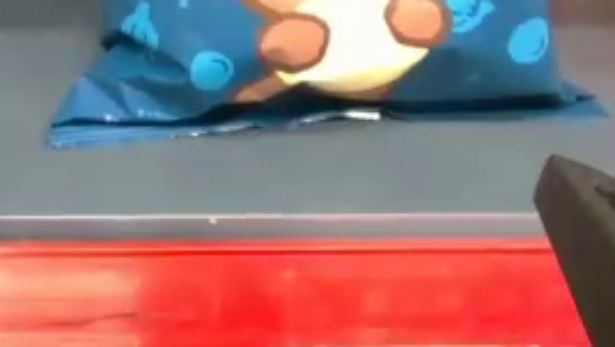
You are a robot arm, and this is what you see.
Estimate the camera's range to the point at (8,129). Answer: 271 millimeters.
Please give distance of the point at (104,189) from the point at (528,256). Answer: About 138 millimeters apart.
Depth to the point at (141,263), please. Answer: The point at (141,263) sits about 231 millimeters away.
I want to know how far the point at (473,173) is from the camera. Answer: About 264 millimeters.
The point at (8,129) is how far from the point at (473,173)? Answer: Looks like 168 millimeters.
